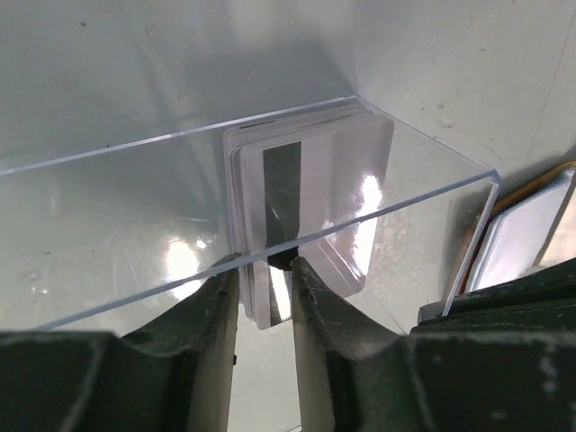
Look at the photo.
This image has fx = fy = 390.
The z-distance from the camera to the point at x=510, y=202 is 9.1 inches.
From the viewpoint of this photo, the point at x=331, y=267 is 7.4 inches away.
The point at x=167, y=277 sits 6.1 inches from the camera.
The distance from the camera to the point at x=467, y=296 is 5.5 inches.
